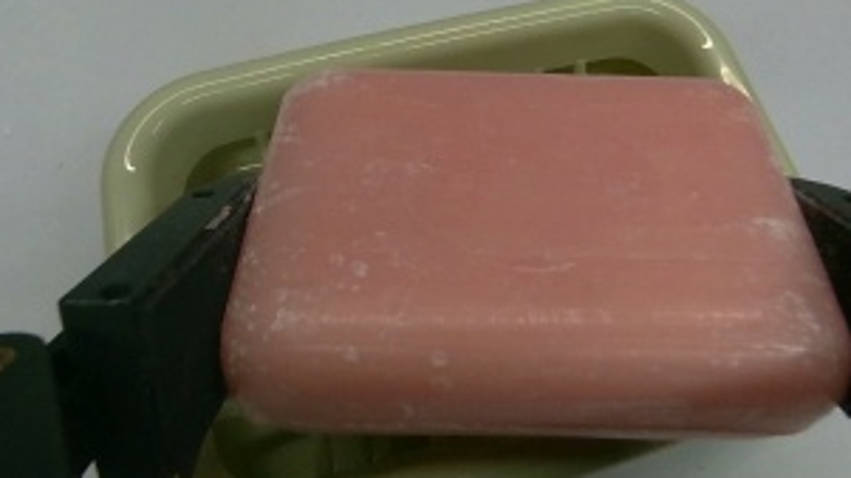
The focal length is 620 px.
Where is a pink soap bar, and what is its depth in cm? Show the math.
Position in the image: (532, 267)
Edges: (245, 249), (819, 259)
Apparent span = √((819 − 245)² + (259 − 249)²) = 574 px
True span ≈ 7.0 cm
Depth = focal length × true span ÷ apparent span = 620 × 7.0 ÷ 574 = 7.6 cm
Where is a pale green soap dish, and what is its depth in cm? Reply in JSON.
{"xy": [629, 32], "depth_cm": 12.8}
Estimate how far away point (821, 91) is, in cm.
15.9
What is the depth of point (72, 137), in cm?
14.3
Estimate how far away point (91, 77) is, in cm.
15.0
